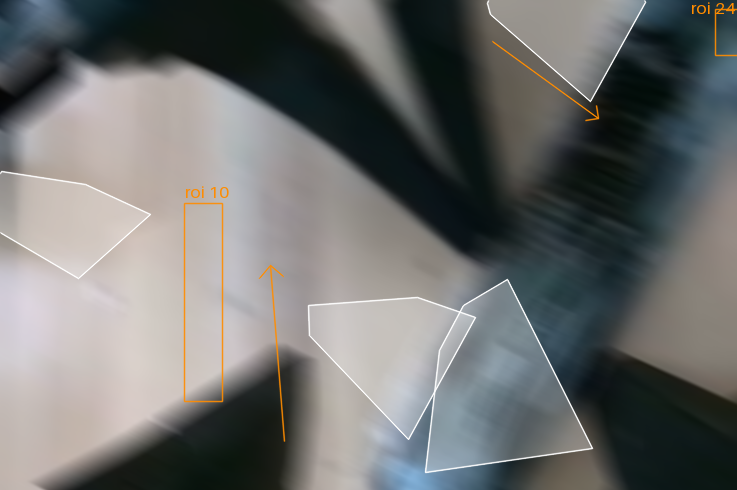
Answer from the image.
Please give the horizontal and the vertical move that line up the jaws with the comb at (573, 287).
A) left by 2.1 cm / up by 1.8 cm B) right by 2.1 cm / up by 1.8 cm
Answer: B
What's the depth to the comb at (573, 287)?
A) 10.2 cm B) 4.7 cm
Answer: A
